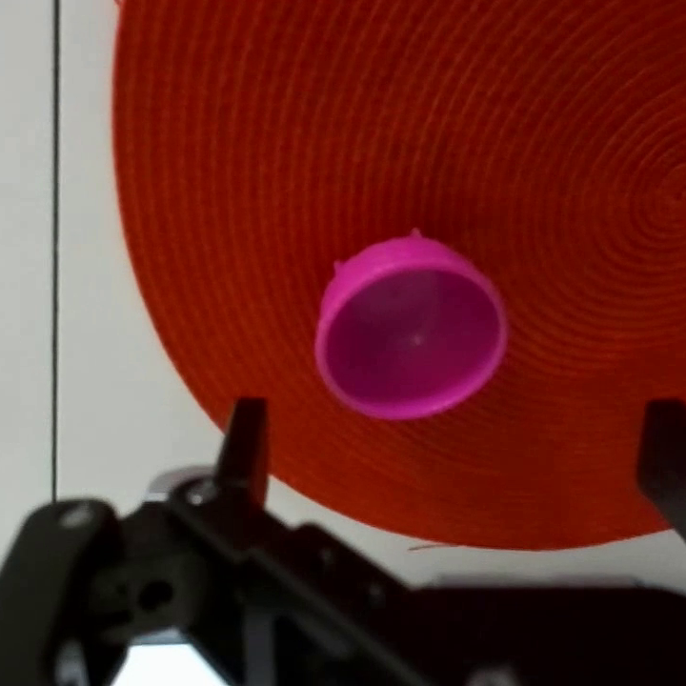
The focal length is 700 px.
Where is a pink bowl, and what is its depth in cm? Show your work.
Position in the image: (411, 328)
Opposite edges: (319, 373), (493, 286)
Span in pixels = √((493 − 319)² + (373 − 286)²) = 195 px
Physical span ≈ 5.9 cm
Distance = focal length × physical span ÷ span in pixels = 700 × 5.9 ÷ 195 = 21.2 cm
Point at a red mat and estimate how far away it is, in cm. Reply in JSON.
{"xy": [668, 287], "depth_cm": 25.3}
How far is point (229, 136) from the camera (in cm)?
20.4
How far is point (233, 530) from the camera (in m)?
0.104
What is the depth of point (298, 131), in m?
0.205
